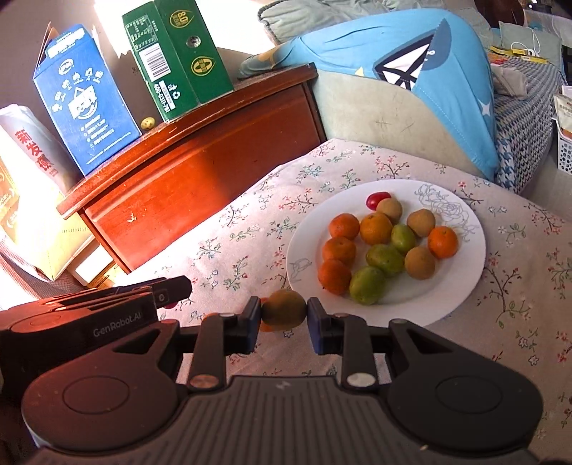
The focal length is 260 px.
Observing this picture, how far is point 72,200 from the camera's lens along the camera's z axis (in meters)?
0.303

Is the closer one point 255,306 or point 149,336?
point 149,336

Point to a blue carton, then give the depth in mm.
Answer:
(85, 118), 335 mm

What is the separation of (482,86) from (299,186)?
0.302m

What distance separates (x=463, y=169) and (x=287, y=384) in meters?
0.353

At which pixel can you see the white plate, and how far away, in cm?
(468,283), 17.7 cm

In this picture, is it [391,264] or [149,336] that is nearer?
[149,336]

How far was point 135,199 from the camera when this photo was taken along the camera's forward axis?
36.8 cm

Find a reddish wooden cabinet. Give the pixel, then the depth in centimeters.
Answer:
(200, 178), 41.2 centimeters

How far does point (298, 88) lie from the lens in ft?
1.394

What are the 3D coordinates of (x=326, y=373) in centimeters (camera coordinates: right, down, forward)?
(3.4, 10.3, 18.6)

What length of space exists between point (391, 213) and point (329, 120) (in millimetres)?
292

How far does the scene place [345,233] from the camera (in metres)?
0.261

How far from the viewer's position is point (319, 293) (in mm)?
236

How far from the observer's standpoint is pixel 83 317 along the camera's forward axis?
88mm

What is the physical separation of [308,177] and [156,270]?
280 mm

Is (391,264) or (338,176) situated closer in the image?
(391,264)

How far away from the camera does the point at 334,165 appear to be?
411 mm

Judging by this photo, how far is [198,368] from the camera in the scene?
6.2 centimetres

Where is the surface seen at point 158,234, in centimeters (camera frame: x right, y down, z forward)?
(-20.6, -1.0, 41.2)

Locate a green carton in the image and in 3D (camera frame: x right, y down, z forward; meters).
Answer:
(182, 55), at (-0.141, -0.262, 0.292)
